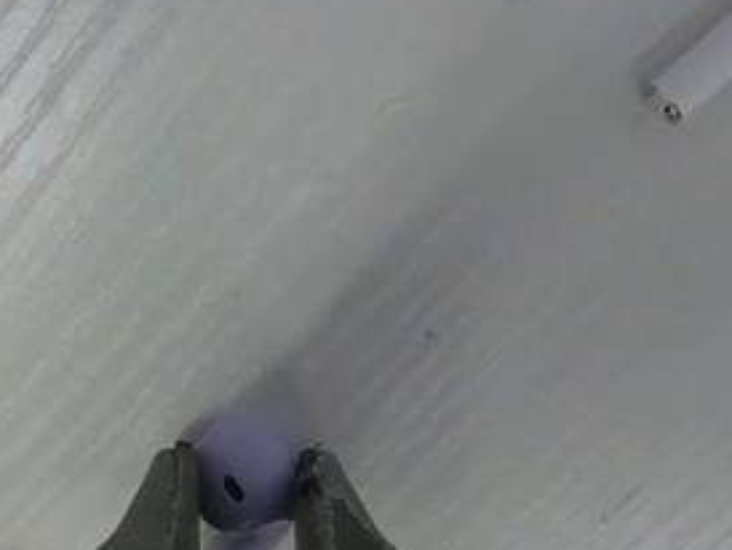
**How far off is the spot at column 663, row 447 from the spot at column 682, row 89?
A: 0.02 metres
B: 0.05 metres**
B

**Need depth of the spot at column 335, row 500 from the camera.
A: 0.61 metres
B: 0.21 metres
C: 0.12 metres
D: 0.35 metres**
C

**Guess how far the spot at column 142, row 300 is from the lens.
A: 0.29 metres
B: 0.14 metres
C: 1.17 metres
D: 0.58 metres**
B

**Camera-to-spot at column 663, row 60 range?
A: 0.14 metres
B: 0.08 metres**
A

